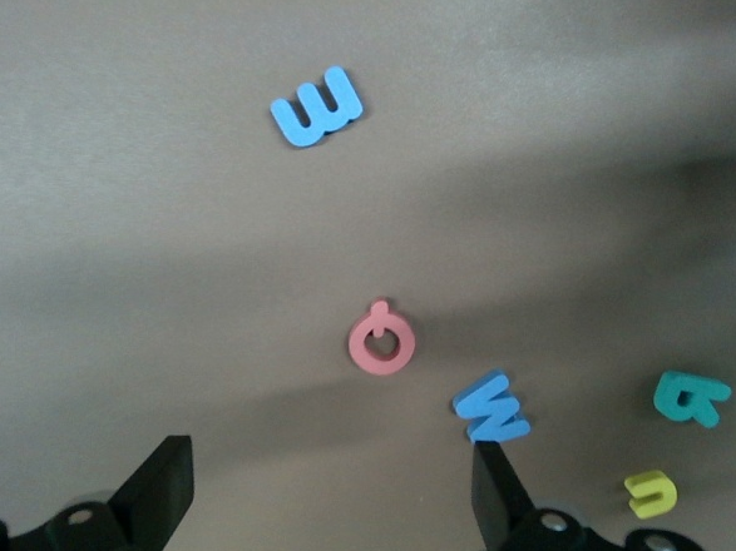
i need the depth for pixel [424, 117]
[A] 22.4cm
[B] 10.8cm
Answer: A
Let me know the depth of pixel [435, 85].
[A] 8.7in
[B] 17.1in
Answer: A
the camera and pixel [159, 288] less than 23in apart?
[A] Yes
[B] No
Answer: A
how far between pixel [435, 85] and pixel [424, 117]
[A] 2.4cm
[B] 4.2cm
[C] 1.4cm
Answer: C
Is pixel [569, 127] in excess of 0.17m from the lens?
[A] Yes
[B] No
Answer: A
